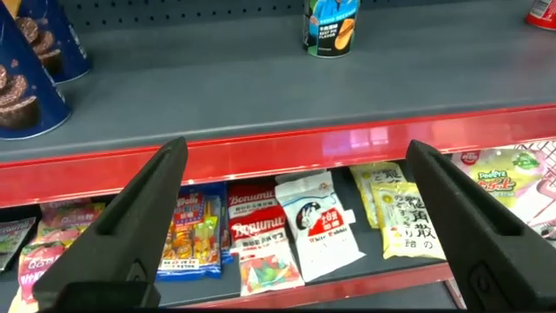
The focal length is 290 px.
Between point x=69, y=290 and point x=334, y=136, the object deeper in the scene is point x=334, y=136.
Between point x=236, y=86 and point x=190, y=26, the one closer to the camera is point x=236, y=86.
The depth of point x=339, y=63 is 35.6cm.
Relative to the camera, point x=79, y=22 sits at a depth of 44.9cm.
